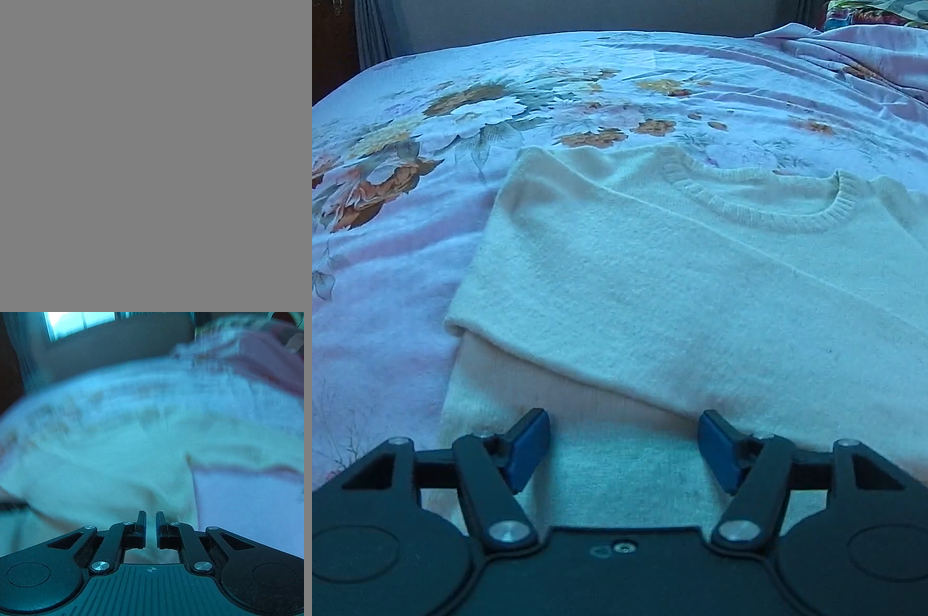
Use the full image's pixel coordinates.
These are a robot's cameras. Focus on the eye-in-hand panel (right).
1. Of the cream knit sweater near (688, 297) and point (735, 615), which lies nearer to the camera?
point (735, 615)
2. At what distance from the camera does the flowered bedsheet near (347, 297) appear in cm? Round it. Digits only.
21
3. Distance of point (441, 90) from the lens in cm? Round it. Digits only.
51
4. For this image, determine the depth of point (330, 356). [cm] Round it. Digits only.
18
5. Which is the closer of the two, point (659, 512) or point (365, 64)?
point (659, 512)
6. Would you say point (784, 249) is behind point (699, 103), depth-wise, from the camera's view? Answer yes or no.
No
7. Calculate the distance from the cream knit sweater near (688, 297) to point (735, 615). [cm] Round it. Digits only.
17
